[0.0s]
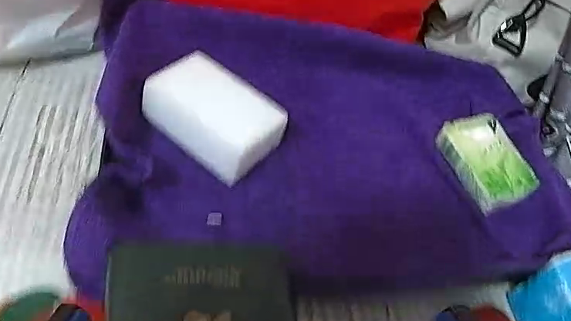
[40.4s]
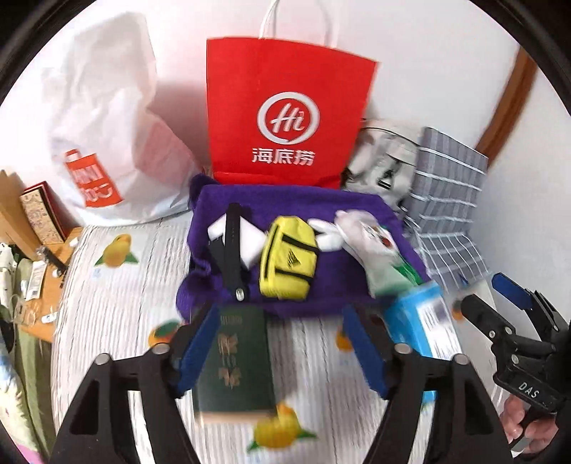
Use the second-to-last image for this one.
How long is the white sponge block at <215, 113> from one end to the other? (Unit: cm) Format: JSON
{"value_cm": 8.7}

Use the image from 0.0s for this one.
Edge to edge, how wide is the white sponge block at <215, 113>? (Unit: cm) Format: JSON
{"value_cm": 5.9}

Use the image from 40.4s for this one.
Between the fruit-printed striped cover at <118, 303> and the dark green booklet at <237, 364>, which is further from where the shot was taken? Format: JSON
{"value": "fruit-printed striped cover"}

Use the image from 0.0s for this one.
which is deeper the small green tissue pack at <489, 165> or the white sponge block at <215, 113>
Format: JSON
{"value": "small green tissue pack"}

